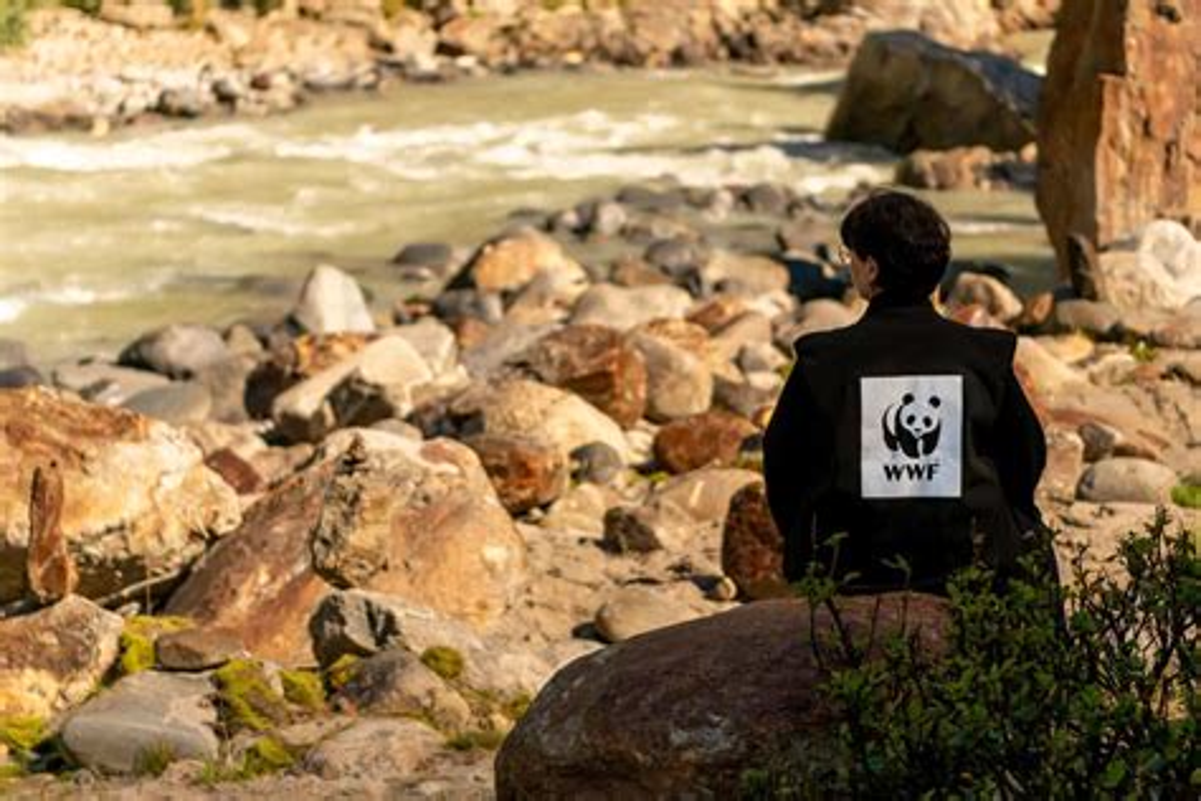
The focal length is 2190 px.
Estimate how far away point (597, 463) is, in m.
12.570
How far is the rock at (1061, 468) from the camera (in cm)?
1132.4
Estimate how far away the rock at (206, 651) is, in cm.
803.1
